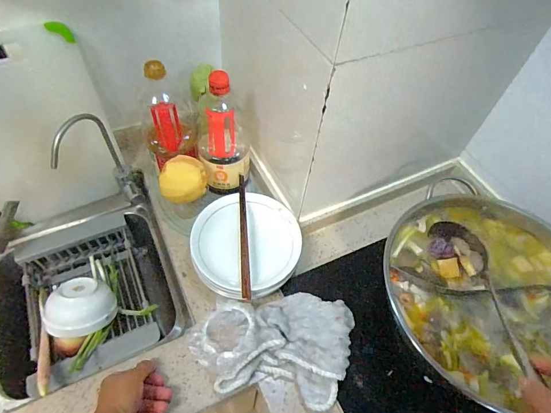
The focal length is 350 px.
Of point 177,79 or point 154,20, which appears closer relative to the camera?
point 154,20

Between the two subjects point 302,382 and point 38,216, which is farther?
point 38,216

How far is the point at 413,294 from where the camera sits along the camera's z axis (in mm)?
504

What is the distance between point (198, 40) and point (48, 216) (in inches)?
19.37

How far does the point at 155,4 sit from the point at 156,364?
63.1 centimetres

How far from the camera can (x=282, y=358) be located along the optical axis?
0.545 meters

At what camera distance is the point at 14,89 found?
0.652 metres

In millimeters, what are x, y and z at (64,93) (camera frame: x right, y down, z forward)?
(-412, -221, 683)

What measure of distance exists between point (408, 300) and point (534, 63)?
46.9cm

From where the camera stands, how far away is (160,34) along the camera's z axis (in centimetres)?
70.1

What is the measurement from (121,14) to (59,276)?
54.8 cm

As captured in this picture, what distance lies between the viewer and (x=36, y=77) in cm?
64.7

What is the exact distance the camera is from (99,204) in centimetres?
83.4

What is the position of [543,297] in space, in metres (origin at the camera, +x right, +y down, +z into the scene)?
(0.387, 0.132, 0.513)

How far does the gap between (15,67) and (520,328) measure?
90.5cm

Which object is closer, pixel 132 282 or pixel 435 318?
pixel 435 318

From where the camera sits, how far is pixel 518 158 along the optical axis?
0.684 metres

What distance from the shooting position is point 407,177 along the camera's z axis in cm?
77.3

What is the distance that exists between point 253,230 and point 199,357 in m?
0.234

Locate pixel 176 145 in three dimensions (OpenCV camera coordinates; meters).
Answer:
(-0.192, -0.119, 0.680)

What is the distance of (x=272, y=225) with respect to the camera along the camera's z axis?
26.24 inches

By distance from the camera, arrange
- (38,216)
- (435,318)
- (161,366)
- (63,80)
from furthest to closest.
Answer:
(38,216) > (63,80) > (161,366) > (435,318)

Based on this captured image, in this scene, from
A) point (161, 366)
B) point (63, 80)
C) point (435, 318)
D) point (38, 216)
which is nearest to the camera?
point (435, 318)
